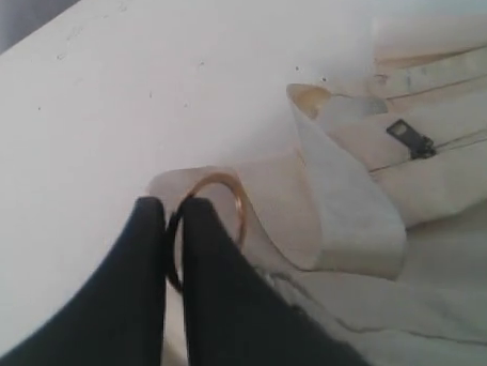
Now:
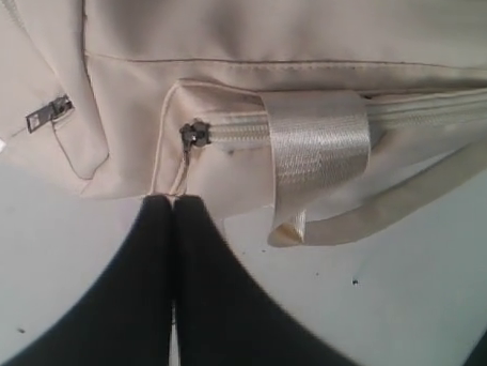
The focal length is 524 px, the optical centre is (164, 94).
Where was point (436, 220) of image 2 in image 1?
out of view
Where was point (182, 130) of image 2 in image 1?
out of view
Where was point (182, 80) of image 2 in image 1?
out of view
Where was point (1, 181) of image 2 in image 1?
out of view
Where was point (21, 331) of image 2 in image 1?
out of view
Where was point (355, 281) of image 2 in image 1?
out of view
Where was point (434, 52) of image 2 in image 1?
out of view
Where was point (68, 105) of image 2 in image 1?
out of view
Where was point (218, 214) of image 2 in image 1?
out of view
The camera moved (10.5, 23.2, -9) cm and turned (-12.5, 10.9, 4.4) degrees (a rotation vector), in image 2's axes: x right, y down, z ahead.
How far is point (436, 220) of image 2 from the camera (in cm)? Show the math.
In image 1: out of view, so can't triangulate
Estimated depth ≈ 35.0 cm
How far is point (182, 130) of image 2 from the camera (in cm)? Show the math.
In image 1: out of view, so can't triangulate
Estimated depth ≈ 21.9 cm
